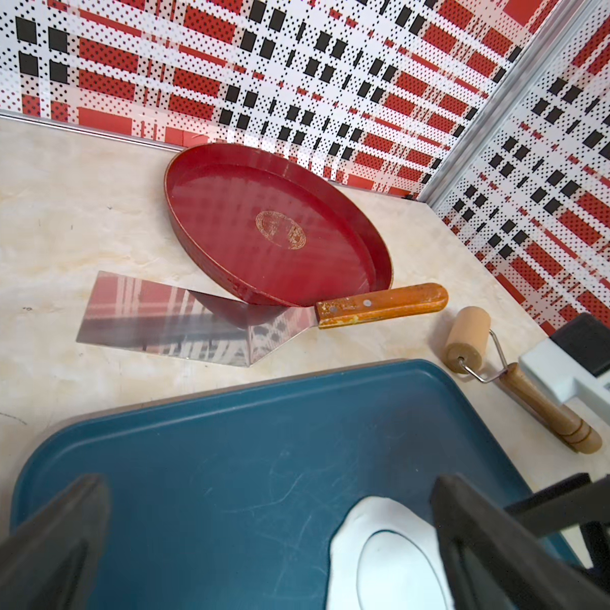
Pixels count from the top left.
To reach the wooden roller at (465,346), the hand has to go right.
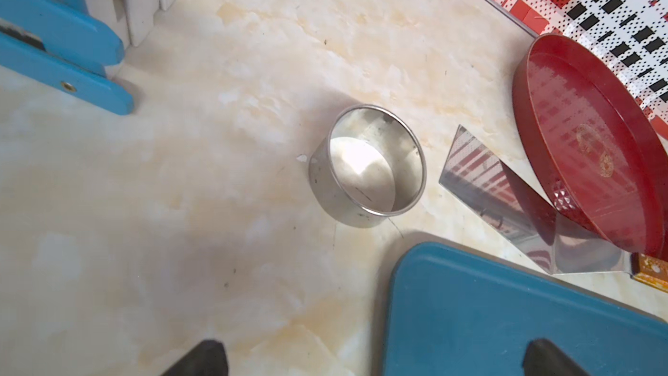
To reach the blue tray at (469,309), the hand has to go right.
